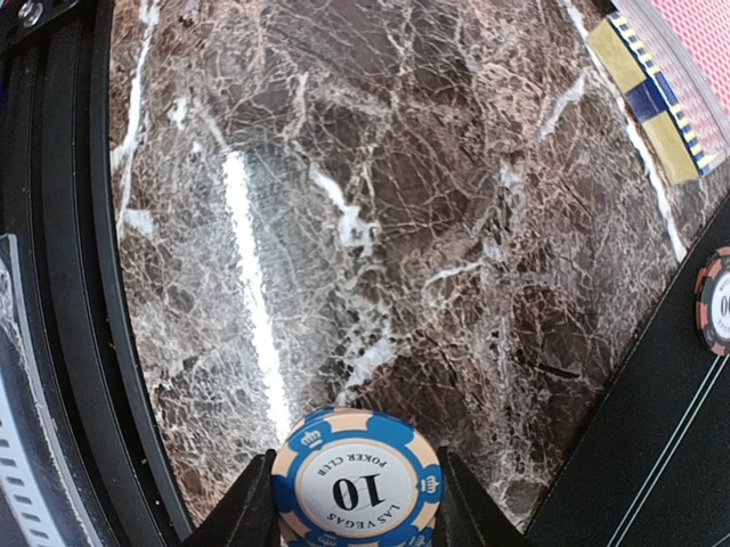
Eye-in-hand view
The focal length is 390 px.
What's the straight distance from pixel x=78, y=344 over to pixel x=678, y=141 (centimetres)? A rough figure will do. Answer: 23
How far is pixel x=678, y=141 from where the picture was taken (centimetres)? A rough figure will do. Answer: 10
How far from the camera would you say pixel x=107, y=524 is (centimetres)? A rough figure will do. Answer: 13
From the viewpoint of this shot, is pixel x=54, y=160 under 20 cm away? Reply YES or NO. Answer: YES.
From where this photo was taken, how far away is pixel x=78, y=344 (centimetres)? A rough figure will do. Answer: 13
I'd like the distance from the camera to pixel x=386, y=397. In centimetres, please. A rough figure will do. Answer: 12
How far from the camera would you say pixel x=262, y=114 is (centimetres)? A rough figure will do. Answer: 12
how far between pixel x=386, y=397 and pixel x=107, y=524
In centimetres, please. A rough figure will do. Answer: 14
